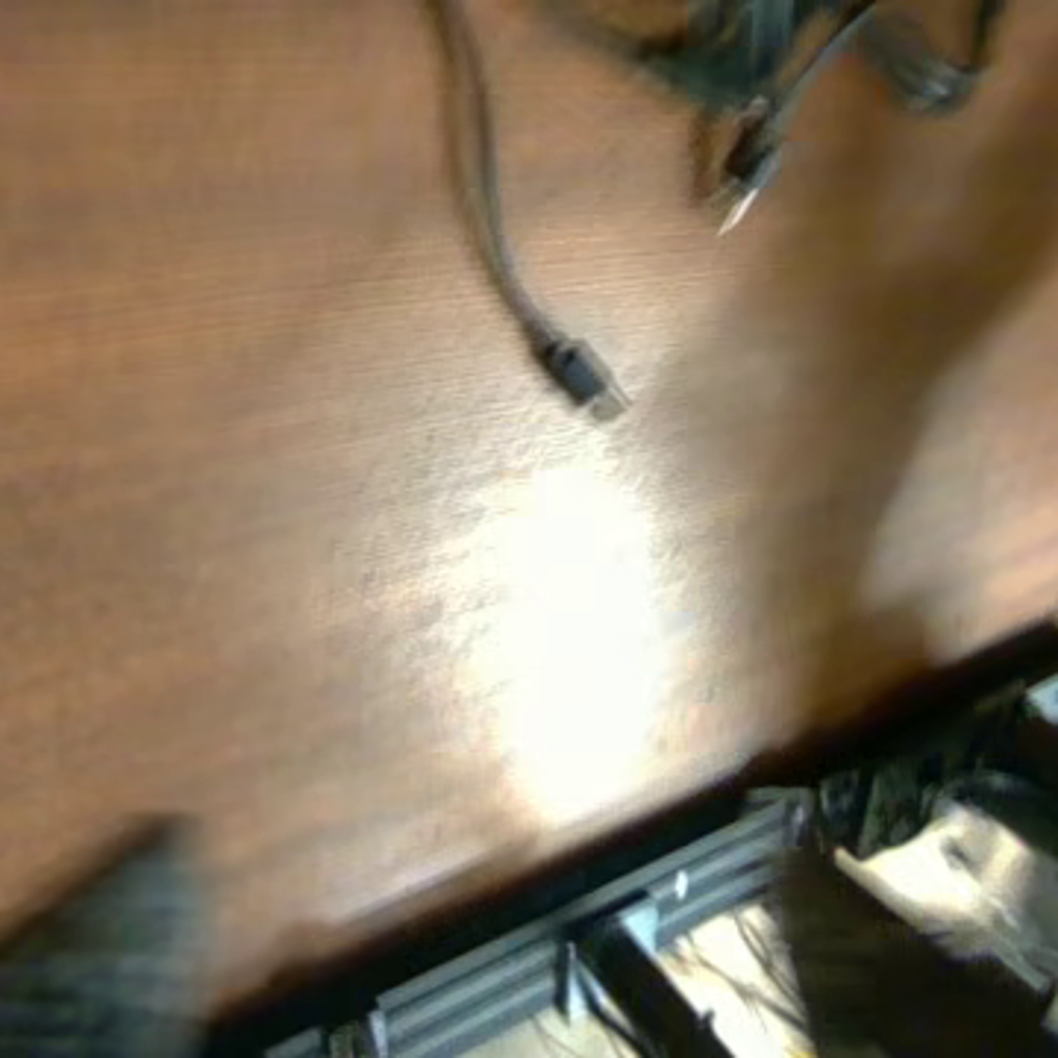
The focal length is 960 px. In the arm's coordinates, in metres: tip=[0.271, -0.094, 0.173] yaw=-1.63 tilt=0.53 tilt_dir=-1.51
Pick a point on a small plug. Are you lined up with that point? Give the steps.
Small plug: at (574, 365)
Where the gripper would land: (137, 417)
Gap right in the image: about 0.133 m
Gap up in the image: about -0.001 m
Image right, in the arm's axes = (cos(yaw), sin(yaw)) = (cos(-1.63), sin(-1.63)) = (-0.059, -0.998)
Image up, in the arm's axes = (-sin(yaw), cos(yaw)) = (0.998, -0.059)
Move = gap right * image right + gap up * image up = 0.133 * (-0.059, -0.998) + (-0.001) * (0.998, -0.059) = (-0.009, -0.133) m
New position = tip + move = (0.271, -0.094) + (-0.009, -0.133) = (0.262, -0.227) m
Distance to move = sqrt((-0.009)^2 + (-0.133)^2) = 0.133 m
Lined up (within 0.02 m)? 0.133 >= 0.02, so no
